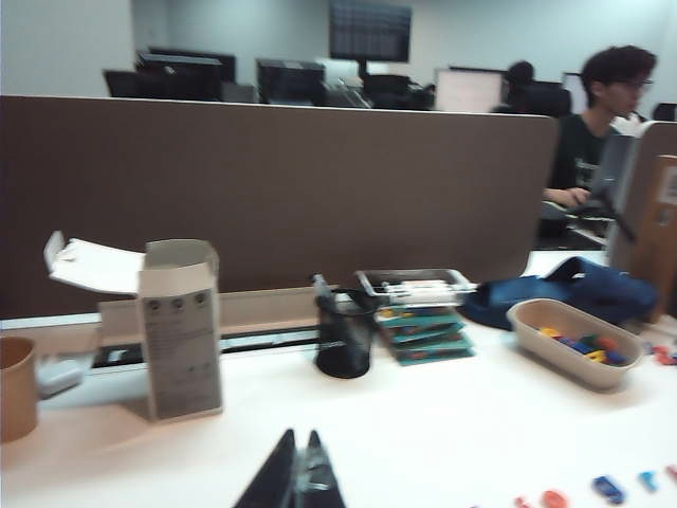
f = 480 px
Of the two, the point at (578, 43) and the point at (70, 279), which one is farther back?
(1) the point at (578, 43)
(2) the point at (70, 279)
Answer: 1
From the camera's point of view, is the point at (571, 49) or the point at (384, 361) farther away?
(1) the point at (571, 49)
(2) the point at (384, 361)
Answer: 1
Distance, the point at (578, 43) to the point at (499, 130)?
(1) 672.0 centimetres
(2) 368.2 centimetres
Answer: 2
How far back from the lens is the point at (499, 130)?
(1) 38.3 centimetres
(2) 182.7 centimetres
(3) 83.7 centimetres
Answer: 3
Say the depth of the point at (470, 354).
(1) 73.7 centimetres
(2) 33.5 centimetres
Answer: 1
